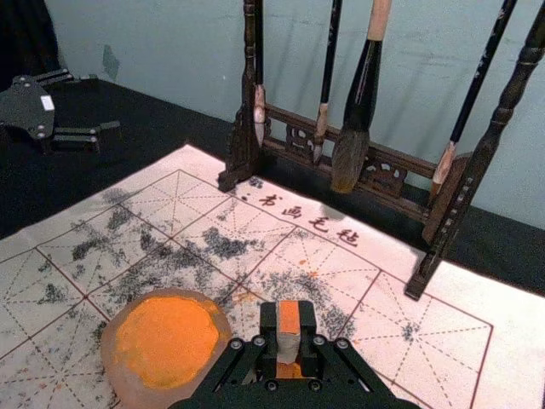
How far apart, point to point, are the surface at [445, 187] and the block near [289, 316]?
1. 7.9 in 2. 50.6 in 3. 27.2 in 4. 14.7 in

1.

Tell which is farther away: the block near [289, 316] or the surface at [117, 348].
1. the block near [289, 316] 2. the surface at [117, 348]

2.

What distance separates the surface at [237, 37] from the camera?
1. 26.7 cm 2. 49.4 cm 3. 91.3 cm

2.

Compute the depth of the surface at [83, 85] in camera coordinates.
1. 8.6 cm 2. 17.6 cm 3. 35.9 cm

3.

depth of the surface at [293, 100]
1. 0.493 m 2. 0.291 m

1.

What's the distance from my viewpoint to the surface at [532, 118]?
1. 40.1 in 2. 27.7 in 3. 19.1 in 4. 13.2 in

4.

